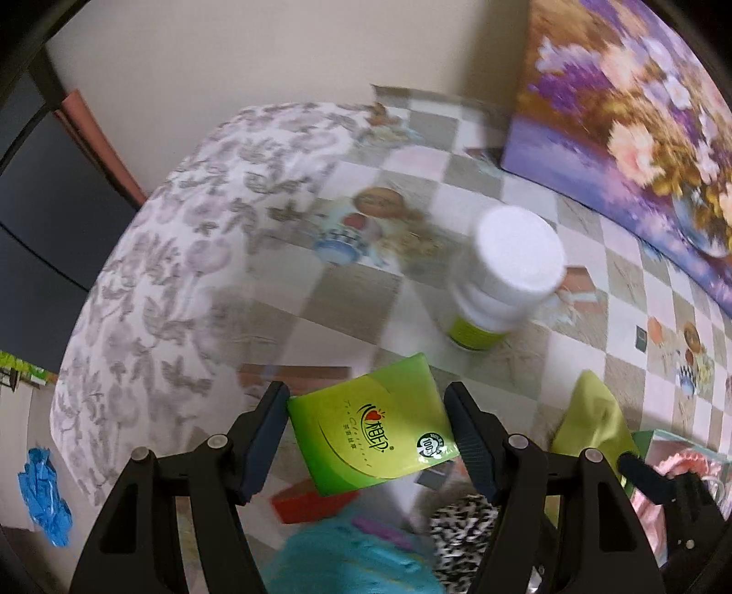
Prompt: Would the point at column 347, row 438 be more than 0.08 metres from the camera in this shot?
[a] Yes [b] No
Response: [a] Yes

Prompt: Would the point at column 525, row 274 be more than 0.16 metres from the camera in this shot?
[a] No [b] Yes
Response: [a] No

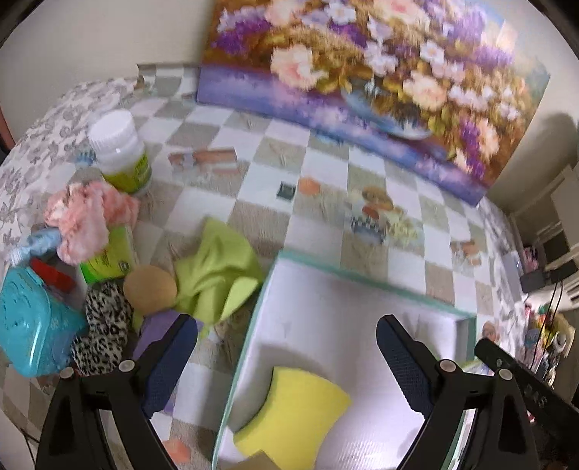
Prompt: Would the point at column 225, row 113 be more than 0.6 metres from the camera in this shot?
[a] Yes [b] No
Response: [b] No

Prompt: Would the point at column 245, row 226 be more than 0.2 metres from the camera in this shot?
[a] No [b] Yes
Response: [b] Yes

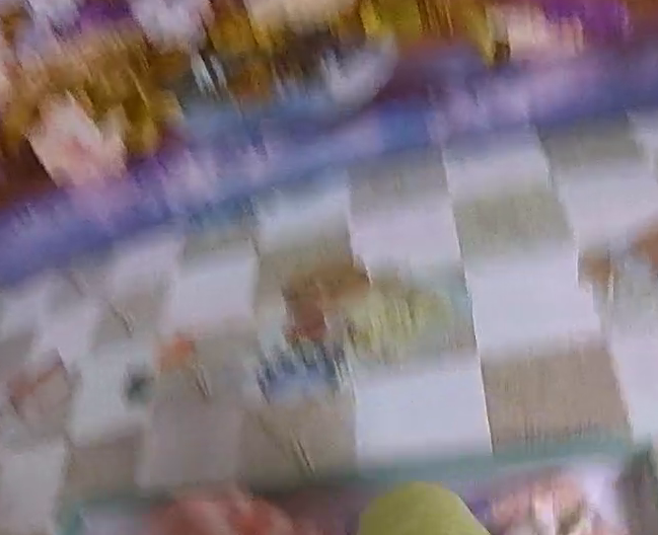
Prompt: Would the point at column 616, row 106 be more than 0.66 metres from the camera in this shot?
[a] Yes [b] No
Response: [b] No

Prompt: Would the point at column 91, row 303 be more than 0.9 metres from the camera in this shot?
[a] Yes [b] No
Response: [b] No

